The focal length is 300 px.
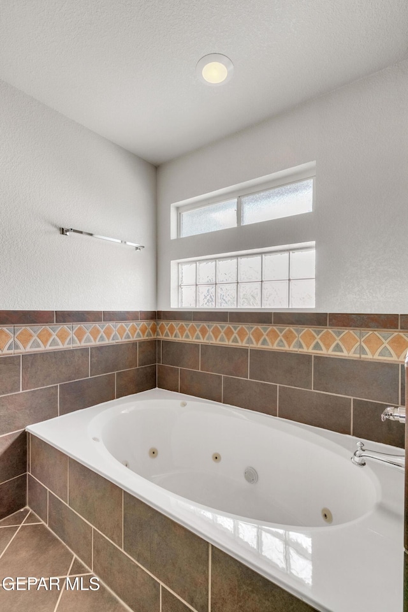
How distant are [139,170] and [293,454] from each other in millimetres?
2395

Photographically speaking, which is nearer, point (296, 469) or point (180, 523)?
point (180, 523)

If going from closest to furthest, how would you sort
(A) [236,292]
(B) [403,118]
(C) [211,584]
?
(C) [211,584], (B) [403,118], (A) [236,292]

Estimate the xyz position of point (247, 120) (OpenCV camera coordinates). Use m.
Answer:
(0.29, -1.26, 2.04)

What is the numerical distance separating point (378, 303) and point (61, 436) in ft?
6.22

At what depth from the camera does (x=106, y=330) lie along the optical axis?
2250mm

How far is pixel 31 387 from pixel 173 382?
1.09 m

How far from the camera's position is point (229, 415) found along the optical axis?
2023 millimetres

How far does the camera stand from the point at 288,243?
197 cm

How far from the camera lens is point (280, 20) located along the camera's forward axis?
1.34 metres

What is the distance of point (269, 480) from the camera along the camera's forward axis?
69.9 inches

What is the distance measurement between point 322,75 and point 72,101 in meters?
1.48

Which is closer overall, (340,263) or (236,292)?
(340,263)

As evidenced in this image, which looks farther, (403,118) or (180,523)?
(403,118)

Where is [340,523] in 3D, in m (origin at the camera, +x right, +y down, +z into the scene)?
(0.63, 1.00, 1.38)

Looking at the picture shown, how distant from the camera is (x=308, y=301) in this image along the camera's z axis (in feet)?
6.53

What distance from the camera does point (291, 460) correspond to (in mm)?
1697

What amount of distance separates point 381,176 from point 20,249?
82.5 inches

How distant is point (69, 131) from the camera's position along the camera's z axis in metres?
2.02

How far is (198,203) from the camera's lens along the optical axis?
2.54 meters

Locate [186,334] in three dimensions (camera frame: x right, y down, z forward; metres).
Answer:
(-0.14, 0.23, 2.47)

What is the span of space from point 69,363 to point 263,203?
1775mm

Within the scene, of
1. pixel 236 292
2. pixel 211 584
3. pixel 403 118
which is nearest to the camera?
pixel 211 584
